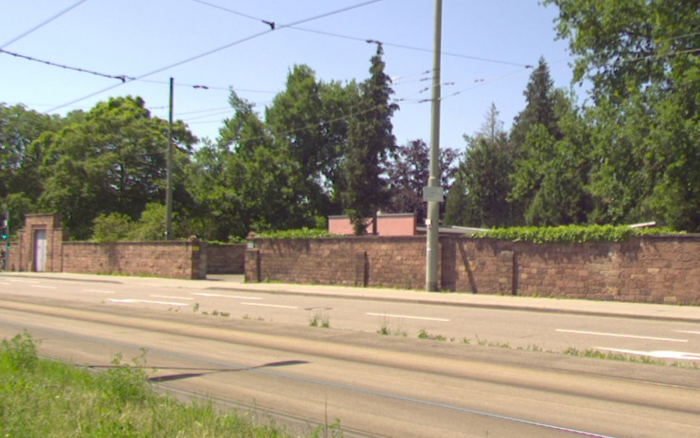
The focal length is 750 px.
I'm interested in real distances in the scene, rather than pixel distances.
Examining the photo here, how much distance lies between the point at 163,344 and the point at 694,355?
28.3 ft

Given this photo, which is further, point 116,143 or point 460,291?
point 116,143

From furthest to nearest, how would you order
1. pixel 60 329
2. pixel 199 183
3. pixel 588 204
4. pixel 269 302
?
pixel 199 183, pixel 588 204, pixel 269 302, pixel 60 329

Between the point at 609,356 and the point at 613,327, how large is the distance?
4.57m

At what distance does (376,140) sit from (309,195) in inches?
923

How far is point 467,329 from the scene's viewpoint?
15878 millimetres

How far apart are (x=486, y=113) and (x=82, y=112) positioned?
143ft

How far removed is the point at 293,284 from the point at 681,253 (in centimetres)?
1693

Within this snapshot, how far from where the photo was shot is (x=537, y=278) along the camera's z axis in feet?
76.2

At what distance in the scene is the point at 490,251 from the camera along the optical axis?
81.1ft

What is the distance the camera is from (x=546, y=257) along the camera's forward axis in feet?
75.3

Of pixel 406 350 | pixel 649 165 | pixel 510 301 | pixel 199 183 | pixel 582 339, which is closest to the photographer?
pixel 406 350

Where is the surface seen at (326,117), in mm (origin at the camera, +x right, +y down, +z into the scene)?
(-1656, -7813, 60076)

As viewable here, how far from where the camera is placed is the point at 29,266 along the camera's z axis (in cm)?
5522

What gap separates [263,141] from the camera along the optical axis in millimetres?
62380

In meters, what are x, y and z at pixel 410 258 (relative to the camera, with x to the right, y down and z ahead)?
(2.27, 1.42, 27.55)

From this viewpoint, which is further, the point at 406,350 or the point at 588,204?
the point at 588,204

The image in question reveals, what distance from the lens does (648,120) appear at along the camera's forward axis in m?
24.6

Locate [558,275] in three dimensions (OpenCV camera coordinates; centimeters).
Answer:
(649, 172, 2253)

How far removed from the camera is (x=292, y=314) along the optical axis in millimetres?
20004

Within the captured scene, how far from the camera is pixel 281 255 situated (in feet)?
111

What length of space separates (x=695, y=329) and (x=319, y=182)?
51673 mm

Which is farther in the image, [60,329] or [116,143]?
[116,143]
